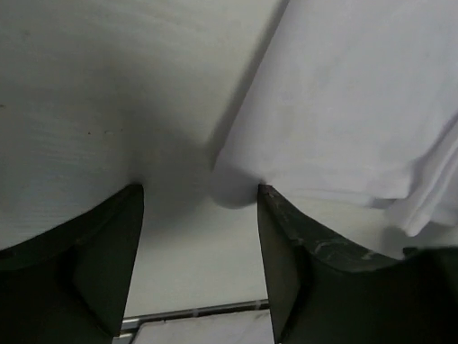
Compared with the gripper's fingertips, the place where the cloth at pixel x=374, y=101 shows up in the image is higher.
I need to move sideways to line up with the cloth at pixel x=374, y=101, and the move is 8.3 cm to the right.
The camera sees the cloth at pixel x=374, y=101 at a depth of 16.7 cm.
